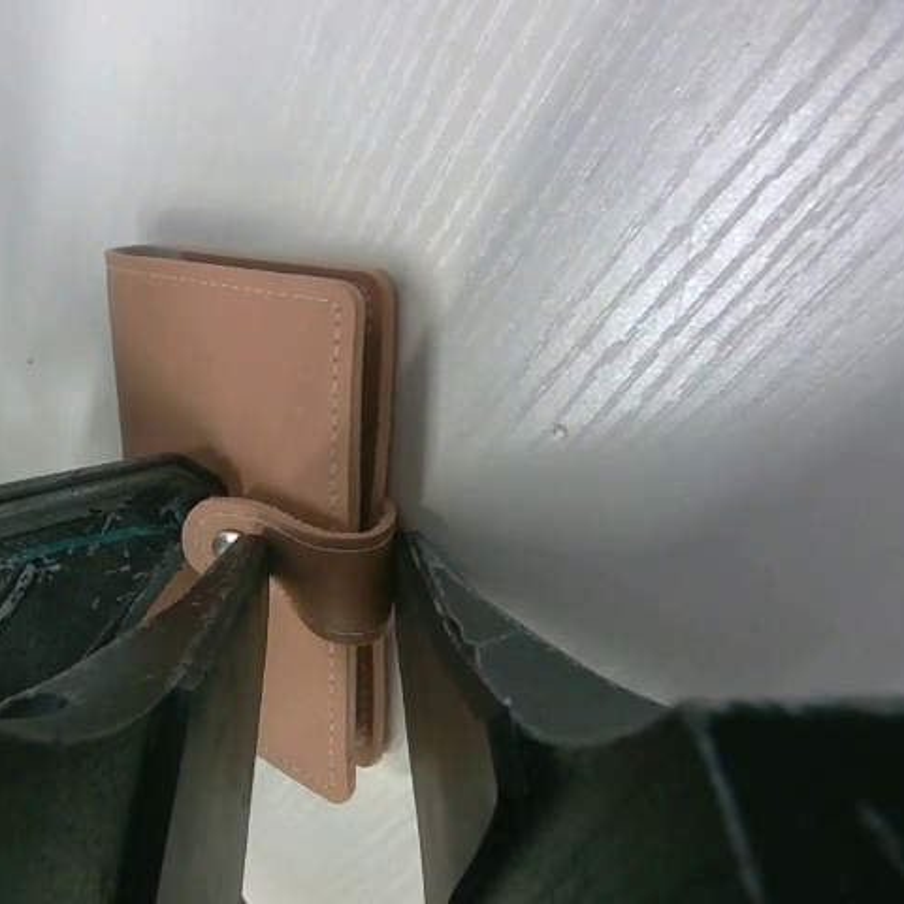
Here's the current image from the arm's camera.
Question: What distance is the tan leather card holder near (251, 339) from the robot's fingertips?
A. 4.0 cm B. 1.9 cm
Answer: A

